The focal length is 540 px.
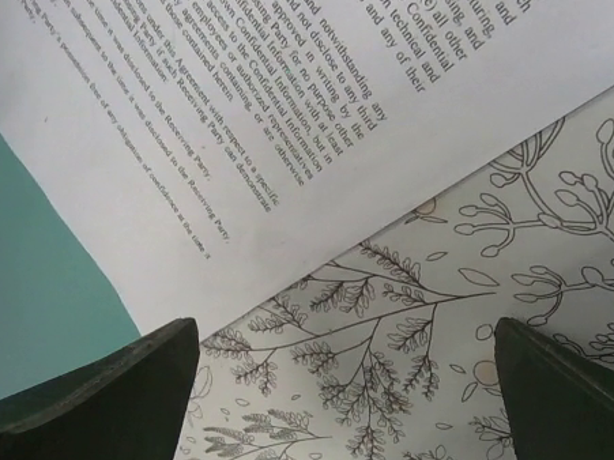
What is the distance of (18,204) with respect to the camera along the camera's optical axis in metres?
0.25

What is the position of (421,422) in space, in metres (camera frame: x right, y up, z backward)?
(0.038, -0.064, -0.172)

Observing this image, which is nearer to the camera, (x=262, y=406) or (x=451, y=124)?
(x=451, y=124)

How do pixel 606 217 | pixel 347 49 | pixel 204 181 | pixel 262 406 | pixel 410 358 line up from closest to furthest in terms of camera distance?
pixel 606 217 → pixel 347 49 → pixel 410 358 → pixel 204 181 → pixel 262 406

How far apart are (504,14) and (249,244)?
0.11 metres

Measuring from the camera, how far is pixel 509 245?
137mm

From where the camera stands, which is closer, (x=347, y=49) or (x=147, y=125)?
(x=347, y=49)

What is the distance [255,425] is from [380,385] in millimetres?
68

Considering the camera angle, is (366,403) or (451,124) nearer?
(451,124)

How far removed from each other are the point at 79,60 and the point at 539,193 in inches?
6.36

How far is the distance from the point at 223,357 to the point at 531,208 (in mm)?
133

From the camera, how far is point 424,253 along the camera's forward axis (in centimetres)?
15.1

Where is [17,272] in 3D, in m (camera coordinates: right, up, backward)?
(-0.141, -0.021, -0.271)

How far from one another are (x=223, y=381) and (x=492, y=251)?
0.13m

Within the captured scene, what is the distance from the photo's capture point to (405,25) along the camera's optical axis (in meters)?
0.13

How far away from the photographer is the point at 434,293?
153 mm

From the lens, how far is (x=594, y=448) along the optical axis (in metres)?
0.08

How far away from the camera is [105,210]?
21.9 cm

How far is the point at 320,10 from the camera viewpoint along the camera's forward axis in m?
0.14

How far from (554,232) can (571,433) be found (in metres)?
0.05

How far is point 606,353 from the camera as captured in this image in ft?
0.43

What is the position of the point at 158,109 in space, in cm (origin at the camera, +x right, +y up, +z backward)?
(-4.9, 4.0, -18.6)

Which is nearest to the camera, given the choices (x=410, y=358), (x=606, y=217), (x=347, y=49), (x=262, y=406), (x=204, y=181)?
(x=606, y=217)
